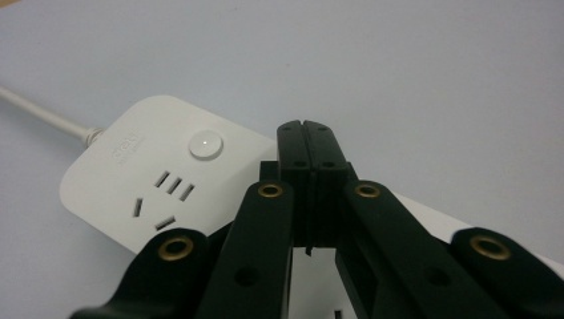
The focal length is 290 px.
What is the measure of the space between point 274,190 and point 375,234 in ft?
0.09

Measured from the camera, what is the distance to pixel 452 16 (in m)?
0.23

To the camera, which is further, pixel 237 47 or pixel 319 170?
pixel 237 47

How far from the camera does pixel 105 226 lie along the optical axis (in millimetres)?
109

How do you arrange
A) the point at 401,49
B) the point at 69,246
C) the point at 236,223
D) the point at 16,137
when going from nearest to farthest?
the point at 236,223 → the point at 69,246 → the point at 16,137 → the point at 401,49

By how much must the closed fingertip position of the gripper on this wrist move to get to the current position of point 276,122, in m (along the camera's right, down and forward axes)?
(-0.008, -0.018, 0.067)

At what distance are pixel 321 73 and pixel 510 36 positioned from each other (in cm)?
15.2

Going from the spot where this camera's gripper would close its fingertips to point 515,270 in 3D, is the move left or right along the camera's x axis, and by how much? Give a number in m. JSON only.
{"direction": "right", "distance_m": 0.040}

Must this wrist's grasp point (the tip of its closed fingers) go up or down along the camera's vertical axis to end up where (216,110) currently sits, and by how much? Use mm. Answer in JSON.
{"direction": "up", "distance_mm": 26}

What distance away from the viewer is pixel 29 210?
0.14 m

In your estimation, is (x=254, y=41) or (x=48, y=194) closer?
(x=48, y=194)

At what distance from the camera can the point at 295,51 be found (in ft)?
0.69

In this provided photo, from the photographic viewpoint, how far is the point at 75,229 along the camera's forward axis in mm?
140

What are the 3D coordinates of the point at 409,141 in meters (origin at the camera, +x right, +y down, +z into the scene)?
(0.074, -0.011, 0.167)

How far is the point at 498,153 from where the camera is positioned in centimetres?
16.3

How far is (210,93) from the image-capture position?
188 mm

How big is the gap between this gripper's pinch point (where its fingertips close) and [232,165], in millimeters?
32

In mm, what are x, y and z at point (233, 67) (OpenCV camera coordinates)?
(-34, -64, 201)

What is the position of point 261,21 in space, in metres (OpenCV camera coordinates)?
(-0.017, -0.110, 0.229)

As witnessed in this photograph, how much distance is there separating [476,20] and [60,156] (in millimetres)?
309

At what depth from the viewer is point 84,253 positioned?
134 mm

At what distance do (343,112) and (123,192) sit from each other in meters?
0.13

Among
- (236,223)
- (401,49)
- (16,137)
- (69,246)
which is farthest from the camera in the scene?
(401,49)

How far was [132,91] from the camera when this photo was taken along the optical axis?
7.47 inches

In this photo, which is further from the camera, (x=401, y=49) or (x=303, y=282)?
(x=401, y=49)

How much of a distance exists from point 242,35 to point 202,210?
15.6cm

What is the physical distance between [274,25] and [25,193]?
0.633ft
